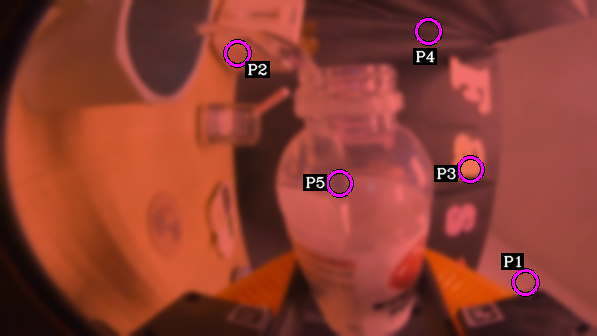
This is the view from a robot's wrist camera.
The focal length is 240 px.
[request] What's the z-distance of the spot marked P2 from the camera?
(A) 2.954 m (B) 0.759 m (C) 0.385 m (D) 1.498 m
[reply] (C)
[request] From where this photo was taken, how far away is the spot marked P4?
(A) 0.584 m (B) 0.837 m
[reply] (B)
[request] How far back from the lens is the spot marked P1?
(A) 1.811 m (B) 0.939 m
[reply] (B)
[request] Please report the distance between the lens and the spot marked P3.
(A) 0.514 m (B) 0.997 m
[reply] (B)
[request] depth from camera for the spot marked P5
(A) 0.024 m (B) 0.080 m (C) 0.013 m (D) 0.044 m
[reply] (B)
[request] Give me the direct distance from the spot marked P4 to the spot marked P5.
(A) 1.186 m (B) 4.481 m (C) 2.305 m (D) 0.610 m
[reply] (A)
